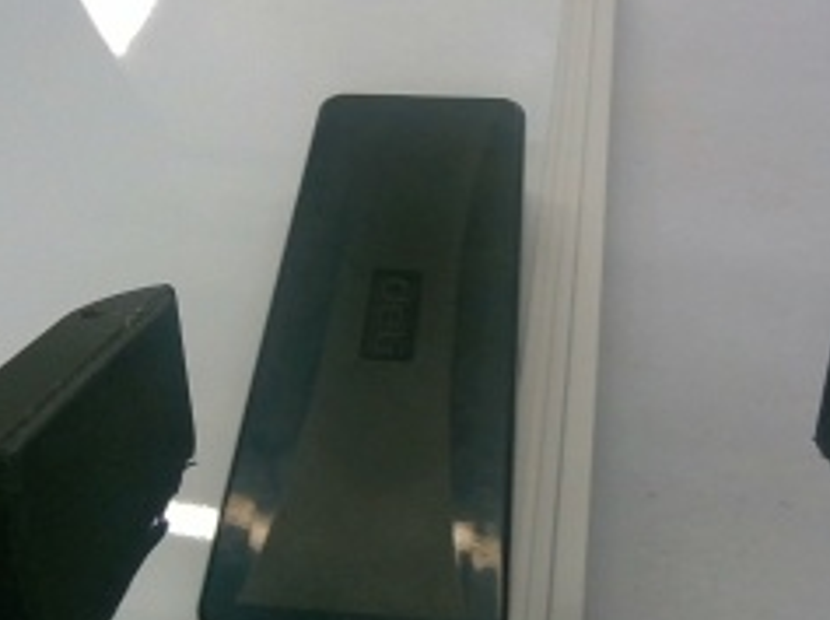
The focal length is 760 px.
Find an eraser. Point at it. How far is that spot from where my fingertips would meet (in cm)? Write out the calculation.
Where the fingertips would meet: at (510, 373), depth ≈ 11.2 cm
Eraser: at (376, 383), depth ≈ 14.7 cm
Ahead = object depth - fingertip depth = 14.7 - 11.2 = 3.5 cm
Right of the fingertips ≈ -2.3 cm
Down from the fingertips ≈ 0.4 cm
Straight-line distance = √(ahead² + right² + down²) = √(3.5² + (-2.3)² + 0.4²) = 4.2 cm
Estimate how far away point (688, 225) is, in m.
0.213
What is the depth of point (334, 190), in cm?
17.5
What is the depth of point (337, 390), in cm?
14.7
